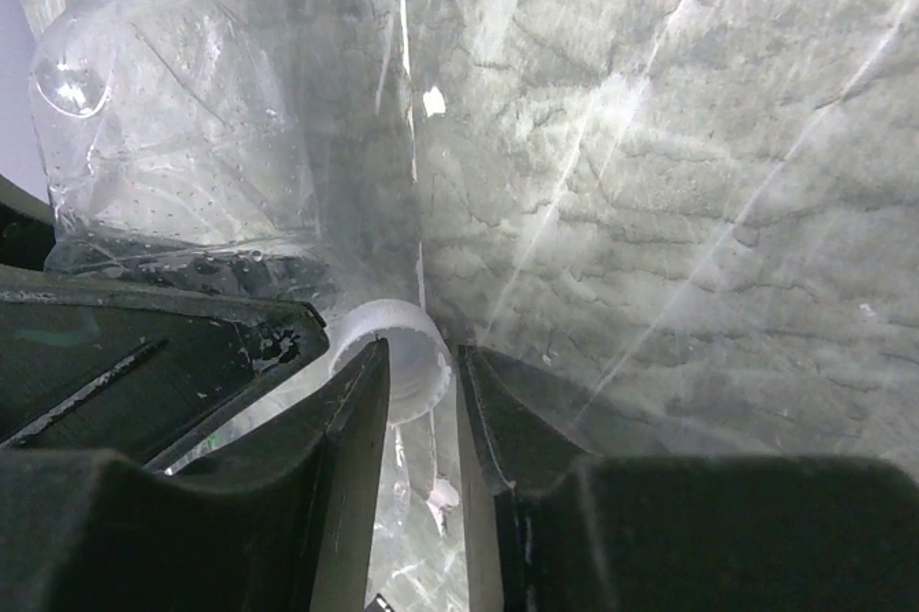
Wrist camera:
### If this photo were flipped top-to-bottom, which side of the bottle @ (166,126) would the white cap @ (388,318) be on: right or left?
right

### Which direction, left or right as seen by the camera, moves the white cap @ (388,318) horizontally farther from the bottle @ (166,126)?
right

